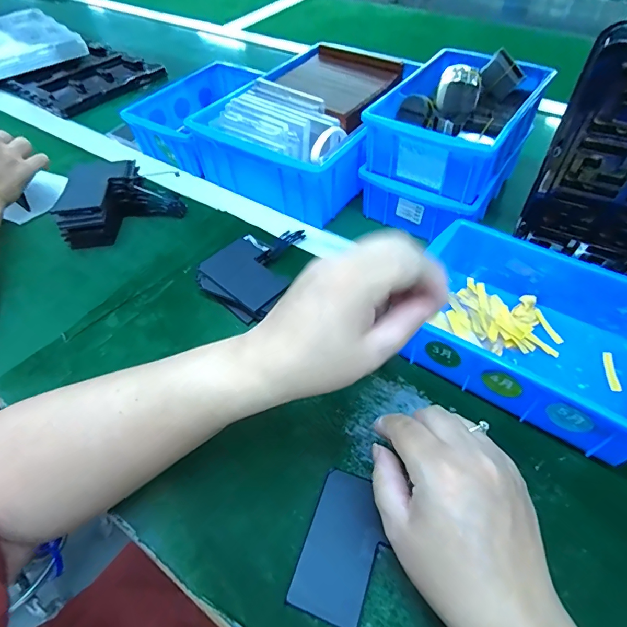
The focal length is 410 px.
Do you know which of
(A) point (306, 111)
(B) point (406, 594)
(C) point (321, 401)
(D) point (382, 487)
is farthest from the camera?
(A) point (306, 111)

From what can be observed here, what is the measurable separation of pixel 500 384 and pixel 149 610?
1.263 feet

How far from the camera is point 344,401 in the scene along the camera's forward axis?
0.335 m

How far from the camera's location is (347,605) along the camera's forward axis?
249 mm

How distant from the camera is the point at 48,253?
0.467 m

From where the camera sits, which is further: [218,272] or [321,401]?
[218,272]

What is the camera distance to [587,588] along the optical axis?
0.255m

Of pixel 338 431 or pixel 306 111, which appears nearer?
pixel 338 431

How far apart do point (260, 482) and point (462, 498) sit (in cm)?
15.9

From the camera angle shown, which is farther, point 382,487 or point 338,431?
point 338,431

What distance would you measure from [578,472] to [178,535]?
28.9 centimetres

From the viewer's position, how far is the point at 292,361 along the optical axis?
0.688 feet

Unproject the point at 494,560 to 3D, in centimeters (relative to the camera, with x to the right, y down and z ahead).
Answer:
(8.1, 11.1, 18.3)

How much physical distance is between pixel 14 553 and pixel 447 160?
1.444 feet

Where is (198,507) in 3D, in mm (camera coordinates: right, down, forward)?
(-82, 138, 291)

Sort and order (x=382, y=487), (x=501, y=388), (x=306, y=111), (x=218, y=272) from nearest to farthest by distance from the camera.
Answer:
(x=382, y=487) → (x=501, y=388) → (x=218, y=272) → (x=306, y=111)

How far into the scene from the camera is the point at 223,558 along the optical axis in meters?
0.271

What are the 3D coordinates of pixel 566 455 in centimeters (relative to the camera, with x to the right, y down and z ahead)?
(18.8, 10.5, 30.2)

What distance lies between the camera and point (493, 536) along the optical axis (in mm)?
185

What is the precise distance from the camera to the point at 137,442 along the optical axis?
9.26 inches

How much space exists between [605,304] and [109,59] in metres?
0.961

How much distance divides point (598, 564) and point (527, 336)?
6.67 inches

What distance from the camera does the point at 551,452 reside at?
304 mm
